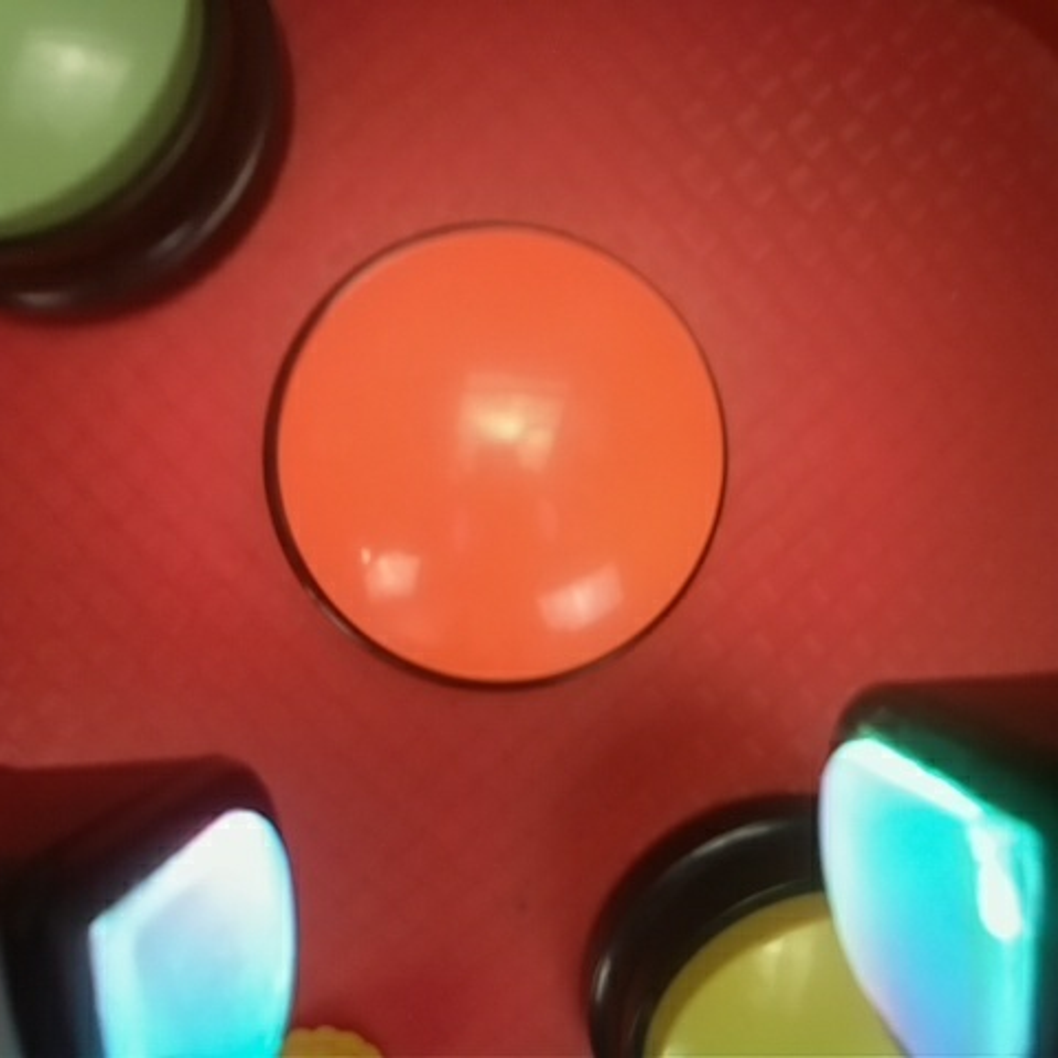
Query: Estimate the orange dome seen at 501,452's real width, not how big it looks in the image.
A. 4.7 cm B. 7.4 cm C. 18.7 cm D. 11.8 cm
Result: B.
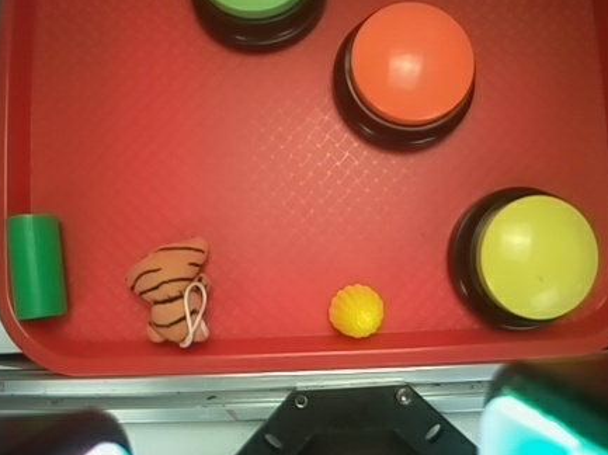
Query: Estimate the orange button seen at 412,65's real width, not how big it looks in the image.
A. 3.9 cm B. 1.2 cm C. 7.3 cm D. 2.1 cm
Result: C.
